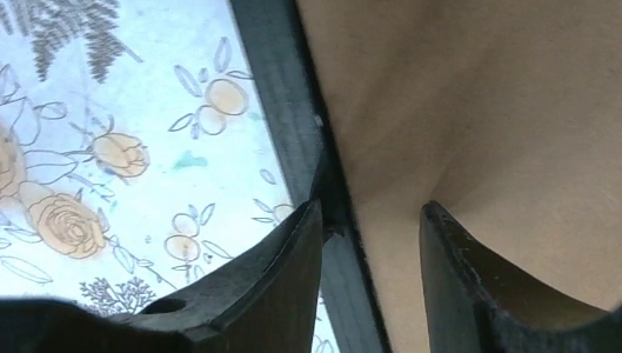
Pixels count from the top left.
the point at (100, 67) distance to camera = 16.2 centimeters
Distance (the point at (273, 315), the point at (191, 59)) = 9.7 centimeters
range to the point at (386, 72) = 13.9 centimeters
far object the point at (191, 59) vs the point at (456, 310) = the point at (191, 59)
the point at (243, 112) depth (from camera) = 15.9 centimeters
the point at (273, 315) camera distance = 8.2 centimeters
